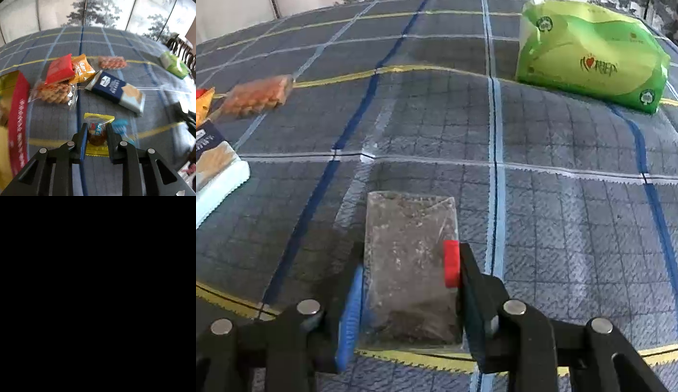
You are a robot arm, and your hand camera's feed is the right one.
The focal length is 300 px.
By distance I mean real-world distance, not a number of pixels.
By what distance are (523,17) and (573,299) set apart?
8.73 inches

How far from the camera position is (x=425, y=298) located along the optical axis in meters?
0.099

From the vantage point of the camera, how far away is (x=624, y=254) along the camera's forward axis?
0.424ft

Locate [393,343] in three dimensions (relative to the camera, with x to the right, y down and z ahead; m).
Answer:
(-0.014, 0.050, 0.091)

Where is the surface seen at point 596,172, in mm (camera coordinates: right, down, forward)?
(99, -12, 163)

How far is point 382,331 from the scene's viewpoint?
92mm

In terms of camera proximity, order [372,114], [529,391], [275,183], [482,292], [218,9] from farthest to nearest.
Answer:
[218,9] > [372,114] > [275,183] > [482,292] > [529,391]

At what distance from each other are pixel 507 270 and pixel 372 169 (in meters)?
0.098

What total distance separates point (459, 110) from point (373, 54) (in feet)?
0.496

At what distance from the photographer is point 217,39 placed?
0.518 meters

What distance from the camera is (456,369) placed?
0.105 metres

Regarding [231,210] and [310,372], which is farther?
[231,210]

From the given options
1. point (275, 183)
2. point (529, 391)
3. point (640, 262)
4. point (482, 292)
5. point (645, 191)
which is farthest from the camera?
point (275, 183)

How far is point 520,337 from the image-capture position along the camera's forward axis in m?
0.071

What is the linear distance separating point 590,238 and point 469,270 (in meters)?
0.077

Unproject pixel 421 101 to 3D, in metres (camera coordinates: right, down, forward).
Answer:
(-0.011, -0.071, 0.217)

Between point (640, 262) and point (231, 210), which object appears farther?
point (231, 210)

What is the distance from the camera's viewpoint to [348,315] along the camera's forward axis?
0.267 feet

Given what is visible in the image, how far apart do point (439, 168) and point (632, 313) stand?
13.2cm

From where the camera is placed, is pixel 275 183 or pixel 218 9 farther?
pixel 218 9

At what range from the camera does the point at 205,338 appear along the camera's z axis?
55 millimetres

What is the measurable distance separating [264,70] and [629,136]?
1.305ft

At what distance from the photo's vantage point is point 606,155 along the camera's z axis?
0.169 metres
